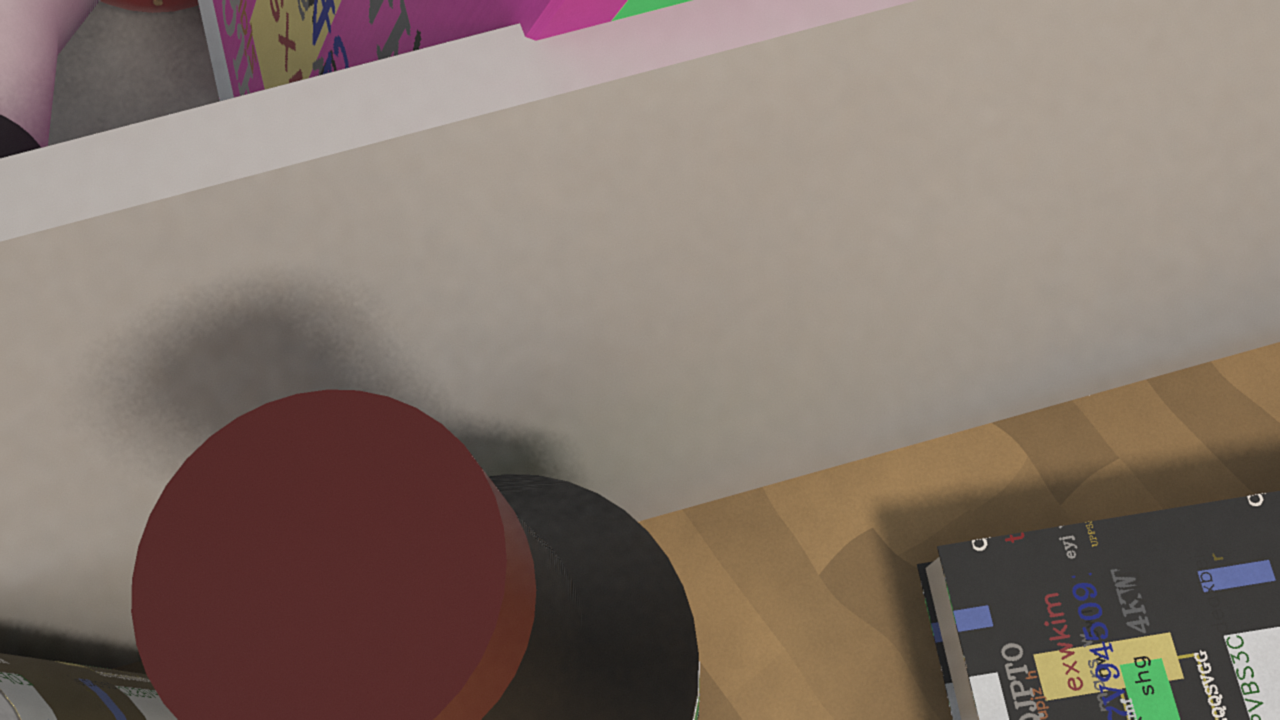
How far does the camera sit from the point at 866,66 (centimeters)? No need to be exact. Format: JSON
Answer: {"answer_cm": 13}
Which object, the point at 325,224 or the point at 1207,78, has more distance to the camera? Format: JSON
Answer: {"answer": "point at 1207,78"}
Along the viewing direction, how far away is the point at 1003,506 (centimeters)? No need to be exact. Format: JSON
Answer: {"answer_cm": 32}
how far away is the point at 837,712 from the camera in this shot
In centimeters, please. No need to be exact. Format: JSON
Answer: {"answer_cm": 30}
